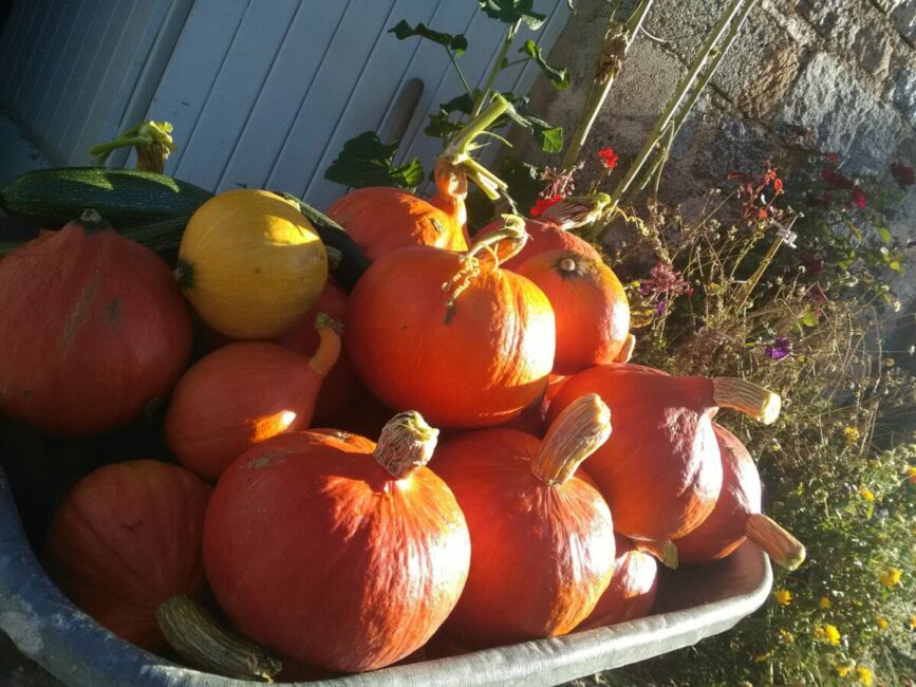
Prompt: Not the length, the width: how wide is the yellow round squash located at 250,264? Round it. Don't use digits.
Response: Fourteen centimetres.

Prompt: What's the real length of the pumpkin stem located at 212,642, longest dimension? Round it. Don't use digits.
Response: Eleven centimetres.

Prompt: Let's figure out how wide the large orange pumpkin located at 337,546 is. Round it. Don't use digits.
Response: Twenty-two centimetres.

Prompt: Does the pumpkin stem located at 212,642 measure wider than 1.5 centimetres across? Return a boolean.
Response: True

